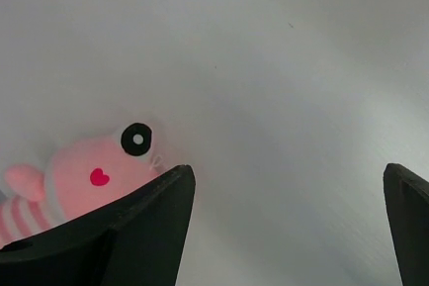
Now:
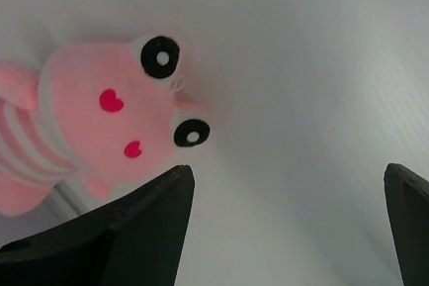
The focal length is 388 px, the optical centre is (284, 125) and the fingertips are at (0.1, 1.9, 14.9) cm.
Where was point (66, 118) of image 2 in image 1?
[65, 197]
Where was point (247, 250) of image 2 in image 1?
out of view
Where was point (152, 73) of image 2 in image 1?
[131, 152]
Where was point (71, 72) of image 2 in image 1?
[67, 161]
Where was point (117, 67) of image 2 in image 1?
[102, 152]
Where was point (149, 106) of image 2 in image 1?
[131, 178]
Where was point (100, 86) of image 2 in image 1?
[90, 167]
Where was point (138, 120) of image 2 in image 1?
[123, 188]
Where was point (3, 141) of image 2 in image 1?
[18, 230]
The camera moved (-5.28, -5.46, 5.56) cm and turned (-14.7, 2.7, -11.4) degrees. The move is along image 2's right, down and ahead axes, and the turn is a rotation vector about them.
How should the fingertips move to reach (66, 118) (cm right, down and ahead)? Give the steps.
In image 1: (65, 197)
Lens distortion: small
Without the rotation = (65, 197) rotated by (14.7, -2.7, 11.4) degrees = (40, 50)
Disparity in y = 50 - 118 = -68 px
Pixels from centre = 50 - 125 = -75 px
Depth = (focal length · move down - pixels from centre · move ahead) / disparity = (388 · (-5.46) - (-75) · 5.56) / (-68) = (-2118.48 - (-417)) / (-68) = -1701.48 / (-68) = 25.0 cm
Right of the camera ≈ -14.2 cm
Down from the camera ≈ -0.5 cm
Offset = (right, down, depth) - fingertips = (-14.2, -0.5, 25.0) - (0.1, 1.9, 14.9) = (-14.3, -2.4, 10.1) cm
Between the fingers? no
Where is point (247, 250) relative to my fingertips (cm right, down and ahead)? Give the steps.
In image 1: out of view, so can't triangulate
Depth by eye ≈ 36.8 cm
Right of the camera = (x - centre x) · depth / focal length = (247 - 284) · 36.8 / 388 = -3.5 cm
Down from the camera = (y - centre y) · depth / focal length = (250 - 125) · 36.8 / 388 = 11.9 cm
Offset = (right, down, depth) - fingertips = (-3.5, 11.9, 36.8) - (0.1, 1.9, 14.9) = (-3.6, 10.0, 21.9) cm
Between the fingers? no
